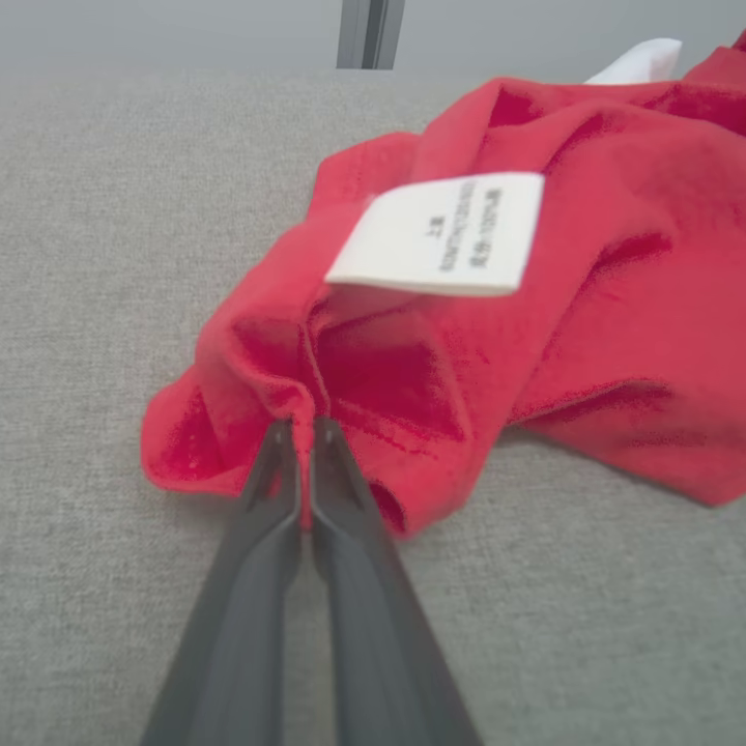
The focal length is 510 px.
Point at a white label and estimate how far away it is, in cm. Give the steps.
Location: (439, 241)
Edge pixels: (351, 234), (534, 234)
Size in the image = 534 - 351 = 183 px
Actual size ≈ 3.2 cm
Depth = focal length · actual size / size in the image = 510 · 3.2 / 183 = 8.9 cm
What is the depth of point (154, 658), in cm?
10.2
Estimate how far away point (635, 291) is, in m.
0.142
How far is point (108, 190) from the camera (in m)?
0.195
